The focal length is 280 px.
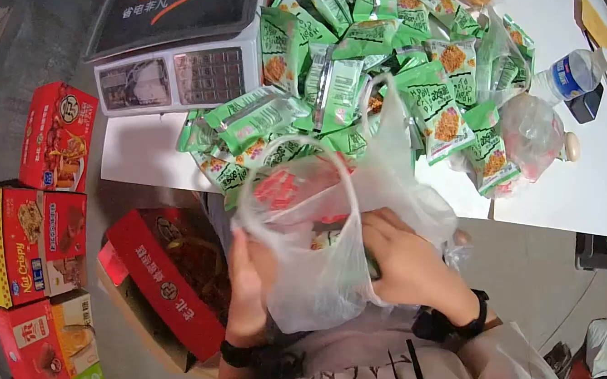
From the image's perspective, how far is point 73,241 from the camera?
0.845 metres

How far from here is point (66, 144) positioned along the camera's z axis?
0.804 metres

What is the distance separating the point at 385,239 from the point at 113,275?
755 mm

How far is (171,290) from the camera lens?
605 mm

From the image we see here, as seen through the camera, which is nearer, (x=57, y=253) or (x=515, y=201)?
(x=515, y=201)

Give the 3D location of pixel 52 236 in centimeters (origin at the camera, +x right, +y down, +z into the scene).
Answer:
(-94.7, 17.9, 72.6)

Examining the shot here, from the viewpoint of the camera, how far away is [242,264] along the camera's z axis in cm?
29.9

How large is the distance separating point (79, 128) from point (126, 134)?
0.744 metres

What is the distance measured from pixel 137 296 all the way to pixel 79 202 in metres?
0.610

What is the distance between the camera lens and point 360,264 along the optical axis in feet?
0.880

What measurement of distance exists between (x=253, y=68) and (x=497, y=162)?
388 mm

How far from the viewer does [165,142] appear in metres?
0.443

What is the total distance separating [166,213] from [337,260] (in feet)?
2.471

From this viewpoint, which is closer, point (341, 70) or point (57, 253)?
point (341, 70)

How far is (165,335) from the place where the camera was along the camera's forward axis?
61.2 centimetres

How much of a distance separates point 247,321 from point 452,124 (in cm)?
37.5

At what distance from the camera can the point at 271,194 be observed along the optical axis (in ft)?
0.991

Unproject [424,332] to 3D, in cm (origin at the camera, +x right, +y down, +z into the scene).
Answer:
(15.3, 18.1, 29.6)

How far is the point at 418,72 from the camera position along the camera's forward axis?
13.34 inches

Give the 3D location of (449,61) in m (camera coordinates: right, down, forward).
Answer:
(0.215, -0.186, 0.336)
